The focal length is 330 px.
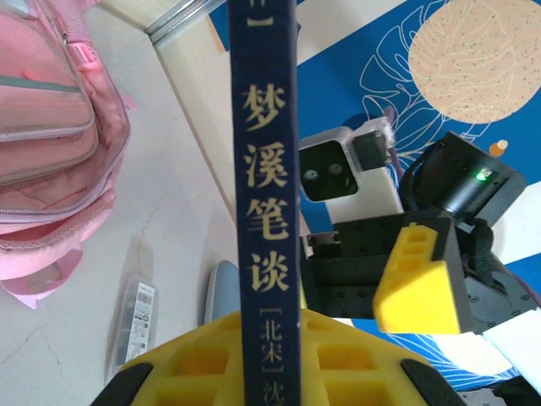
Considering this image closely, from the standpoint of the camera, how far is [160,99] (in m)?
0.654

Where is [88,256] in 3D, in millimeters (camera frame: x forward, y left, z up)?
(363, 201, -60)

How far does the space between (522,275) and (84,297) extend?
0.731 metres

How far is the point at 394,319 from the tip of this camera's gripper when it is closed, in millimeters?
71

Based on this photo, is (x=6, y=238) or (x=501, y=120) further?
(x=501, y=120)

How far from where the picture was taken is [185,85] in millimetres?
785

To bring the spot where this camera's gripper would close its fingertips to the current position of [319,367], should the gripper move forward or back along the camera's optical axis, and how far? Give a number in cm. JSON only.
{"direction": "back", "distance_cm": 3.1}

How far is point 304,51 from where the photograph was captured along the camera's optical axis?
702 mm

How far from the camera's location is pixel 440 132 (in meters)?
0.641

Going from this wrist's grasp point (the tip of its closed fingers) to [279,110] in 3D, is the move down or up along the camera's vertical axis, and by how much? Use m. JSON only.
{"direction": "up", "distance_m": 0.049}

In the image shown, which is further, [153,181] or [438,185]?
[153,181]

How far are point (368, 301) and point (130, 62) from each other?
607mm

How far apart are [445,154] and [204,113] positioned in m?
0.623

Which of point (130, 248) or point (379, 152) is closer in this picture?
point (379, 152)

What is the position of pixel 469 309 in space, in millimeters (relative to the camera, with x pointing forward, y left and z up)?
(160, -96, -52)

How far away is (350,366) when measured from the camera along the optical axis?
0.235ft

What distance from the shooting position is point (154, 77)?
66.9 centimetres

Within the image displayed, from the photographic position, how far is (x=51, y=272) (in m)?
0.314

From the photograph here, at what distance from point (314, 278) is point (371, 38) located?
591mm

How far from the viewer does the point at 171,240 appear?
19.70 inches

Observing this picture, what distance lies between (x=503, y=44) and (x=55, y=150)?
72.3 cm

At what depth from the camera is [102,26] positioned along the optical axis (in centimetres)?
57.9

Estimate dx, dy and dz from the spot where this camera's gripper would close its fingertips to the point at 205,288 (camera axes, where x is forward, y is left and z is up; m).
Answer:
(0.433, 0.105, -0.102)

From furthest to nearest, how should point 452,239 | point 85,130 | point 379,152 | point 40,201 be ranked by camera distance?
1. point 85,130
2. point 40,201
3. point 379,152
4. point 452,239

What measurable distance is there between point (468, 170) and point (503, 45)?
516 millimetres

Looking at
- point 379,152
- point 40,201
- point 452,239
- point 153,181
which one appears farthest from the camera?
point 153,181

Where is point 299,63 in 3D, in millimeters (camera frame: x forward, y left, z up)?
(707, -61, 298)
